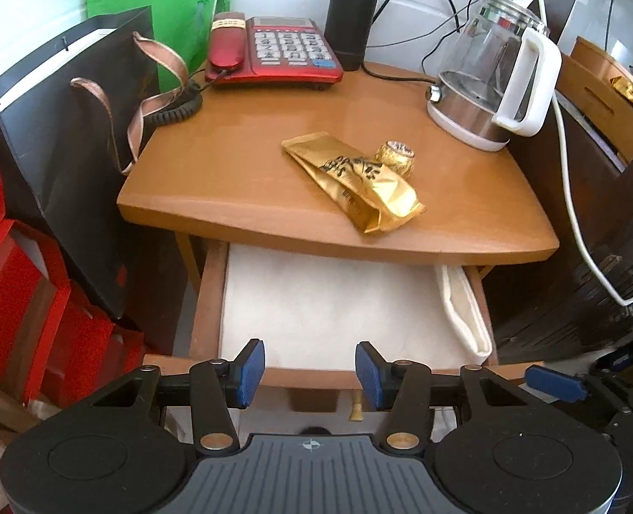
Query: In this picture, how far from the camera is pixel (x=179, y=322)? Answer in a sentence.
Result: Relative to the camera, pixel (x=179, y=322) sits at a depth of 680 millimeters.
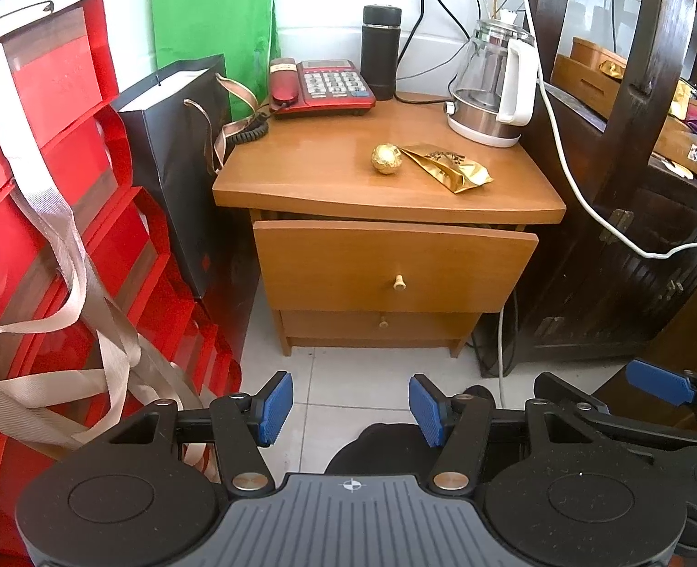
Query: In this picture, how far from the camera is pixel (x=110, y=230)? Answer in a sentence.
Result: Relative to the camera, pixel (x=110, y=230) sits at a depth of 285 millimeters.
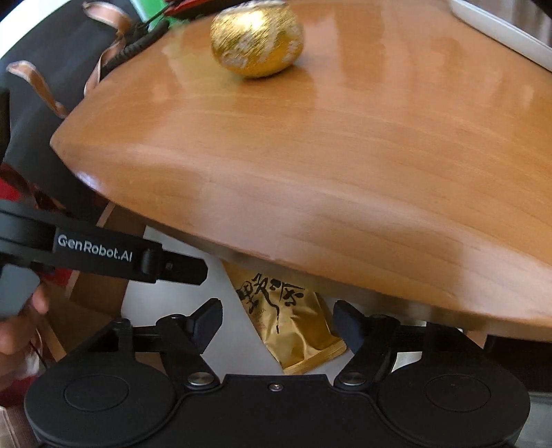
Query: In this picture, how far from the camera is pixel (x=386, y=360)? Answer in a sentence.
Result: Relative to the camera, pixel (x=386, y=360) sits at a depth of 64 millimeters.
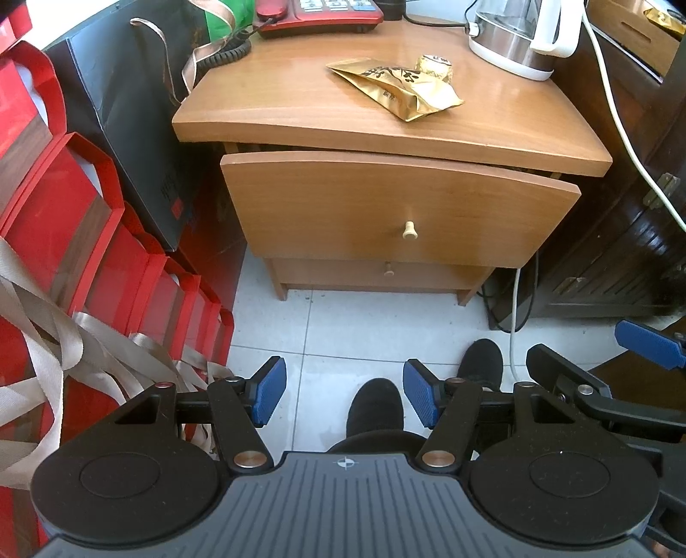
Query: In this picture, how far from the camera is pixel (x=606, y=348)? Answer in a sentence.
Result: Relative to the camera, pixel (x=606, y=348) sits at a depth of 646 millimeters.
